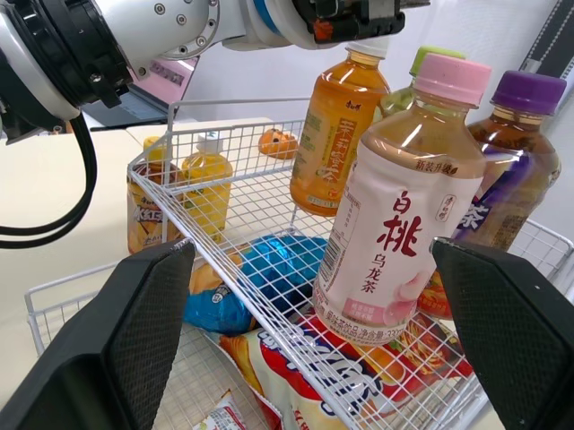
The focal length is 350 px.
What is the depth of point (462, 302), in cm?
8.9
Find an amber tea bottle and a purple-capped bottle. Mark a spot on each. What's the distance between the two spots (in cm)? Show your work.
Amber tea bottle: pixel (343, 134), depth ≈ 28.7 cm
Purple-capped bottle: pixel (512, 170), depth ≈ 19.9 cm
Gap in the image plane ≈ 9.3 cm
Depth gap = 28.7 − 19.9 = 8.8 cm
Distance = √(gap in the image plane² + depth gap²) = √(9.3² + 8.8²) = 12.8 cm
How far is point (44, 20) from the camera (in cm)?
17.8
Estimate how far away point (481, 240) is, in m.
0.22
